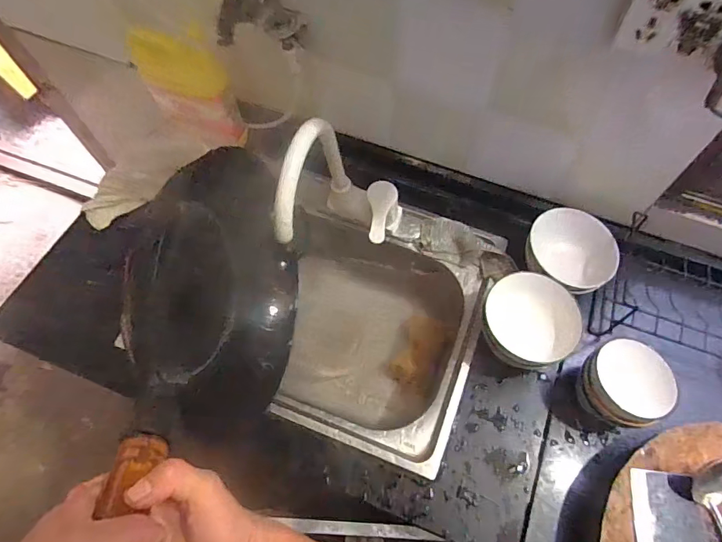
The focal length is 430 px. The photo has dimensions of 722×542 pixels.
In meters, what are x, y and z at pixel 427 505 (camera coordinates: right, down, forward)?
(0.090, 0.314, 0.572)

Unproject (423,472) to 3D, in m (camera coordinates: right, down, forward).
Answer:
(0.088, 0.277, 0.589)

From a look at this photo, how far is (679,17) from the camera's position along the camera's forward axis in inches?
16.05

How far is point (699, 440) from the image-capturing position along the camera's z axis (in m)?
0.512

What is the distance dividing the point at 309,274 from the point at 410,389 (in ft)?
0.964

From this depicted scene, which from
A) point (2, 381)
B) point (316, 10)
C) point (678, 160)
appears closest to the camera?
point (678, 160)

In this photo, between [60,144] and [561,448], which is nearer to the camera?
[561,448]

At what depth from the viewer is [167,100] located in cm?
72.2

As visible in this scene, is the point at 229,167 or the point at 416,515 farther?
the point at 229,167

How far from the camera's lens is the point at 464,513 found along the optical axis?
565 millimetres

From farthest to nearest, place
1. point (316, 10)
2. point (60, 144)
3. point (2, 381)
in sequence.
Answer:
point (60, 144), point (2, 381), point (316, 10)

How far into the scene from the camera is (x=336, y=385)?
87.2cm

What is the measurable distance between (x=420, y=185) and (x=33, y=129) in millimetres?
1717

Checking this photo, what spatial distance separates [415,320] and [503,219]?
0.243 m

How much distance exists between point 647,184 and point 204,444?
738mm

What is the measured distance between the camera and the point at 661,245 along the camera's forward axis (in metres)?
0.634

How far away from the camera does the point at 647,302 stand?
623 mm

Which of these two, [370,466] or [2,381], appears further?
[2,381]

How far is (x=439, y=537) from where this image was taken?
1.817ft

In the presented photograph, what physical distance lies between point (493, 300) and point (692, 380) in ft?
1.116

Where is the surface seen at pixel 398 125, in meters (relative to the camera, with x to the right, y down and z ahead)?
(0.067, -0.253, 0.748)

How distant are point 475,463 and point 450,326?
25.7 cm

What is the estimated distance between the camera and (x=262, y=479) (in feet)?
2.045
